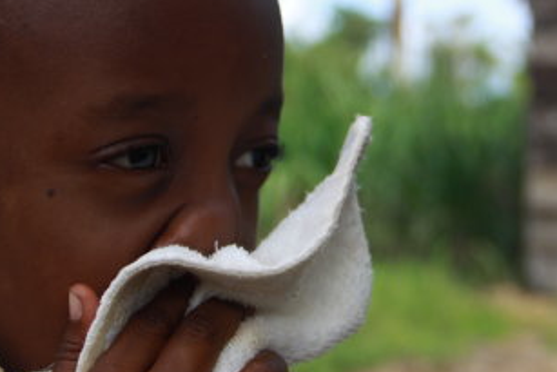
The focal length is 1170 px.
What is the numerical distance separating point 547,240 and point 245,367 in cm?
673

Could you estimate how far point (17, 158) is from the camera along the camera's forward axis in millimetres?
1018

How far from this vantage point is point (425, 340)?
6009 mm

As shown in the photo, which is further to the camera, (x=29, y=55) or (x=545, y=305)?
(x=545, y=305)

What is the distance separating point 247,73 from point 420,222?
706 centimetres

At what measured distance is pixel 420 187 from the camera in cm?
809

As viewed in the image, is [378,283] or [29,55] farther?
[378,283]

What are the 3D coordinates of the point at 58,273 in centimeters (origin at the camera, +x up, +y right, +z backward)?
(-7, -19, -102)

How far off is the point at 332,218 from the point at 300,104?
24.4 feet

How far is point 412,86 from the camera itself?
8898mm

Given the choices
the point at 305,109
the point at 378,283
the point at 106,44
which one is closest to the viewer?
the point at 106,44

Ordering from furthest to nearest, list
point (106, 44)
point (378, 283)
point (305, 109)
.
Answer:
point (305, 109)
point (378, 283)
point (106, 44)

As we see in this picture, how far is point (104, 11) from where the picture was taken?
3.28 feet

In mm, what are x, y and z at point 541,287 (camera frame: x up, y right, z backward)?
(-662, 1708, -7499)

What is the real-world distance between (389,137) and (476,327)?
2.23m

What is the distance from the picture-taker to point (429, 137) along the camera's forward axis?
27.2 feet

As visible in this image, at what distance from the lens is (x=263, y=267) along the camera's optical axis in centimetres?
97

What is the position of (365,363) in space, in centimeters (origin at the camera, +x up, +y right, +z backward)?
(-84, 41, -551)

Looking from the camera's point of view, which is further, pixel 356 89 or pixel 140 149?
pixel 356 89

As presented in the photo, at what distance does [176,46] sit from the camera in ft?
3.32

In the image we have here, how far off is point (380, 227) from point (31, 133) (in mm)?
7131

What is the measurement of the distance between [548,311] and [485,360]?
1352 mm

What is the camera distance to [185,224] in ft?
3.31
